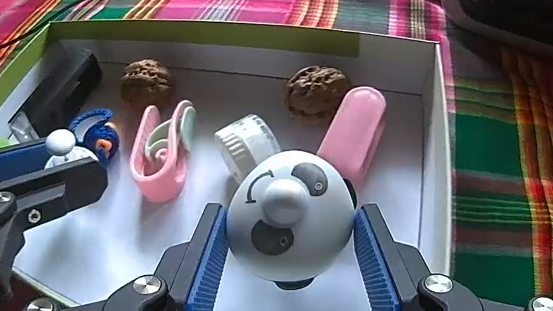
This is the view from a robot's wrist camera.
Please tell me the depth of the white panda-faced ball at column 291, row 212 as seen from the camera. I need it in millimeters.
108 mm
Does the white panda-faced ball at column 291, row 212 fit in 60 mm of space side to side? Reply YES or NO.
YES
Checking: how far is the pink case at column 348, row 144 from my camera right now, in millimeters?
141 mm
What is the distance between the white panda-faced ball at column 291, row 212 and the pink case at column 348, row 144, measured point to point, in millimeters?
44 mm
